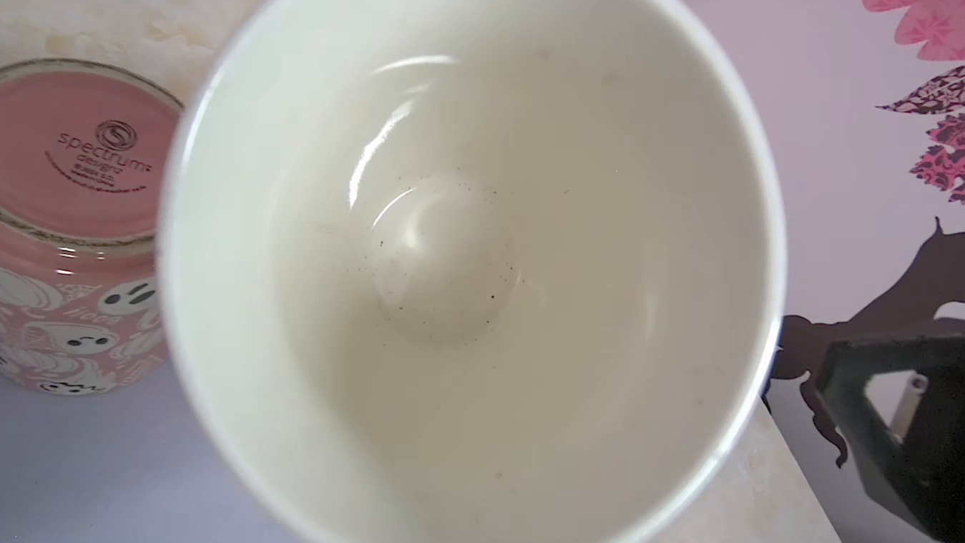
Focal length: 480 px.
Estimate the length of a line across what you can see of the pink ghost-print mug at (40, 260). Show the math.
True span ≈ 12.8 cm
Opposite edges: (32, 388), (53, 58)
Span in pixels = sqrt((53 - 32)^2 + (388 - 58)^2) = 331 px
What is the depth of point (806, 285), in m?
0.603
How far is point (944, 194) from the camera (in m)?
0.505
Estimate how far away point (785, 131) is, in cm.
60.8
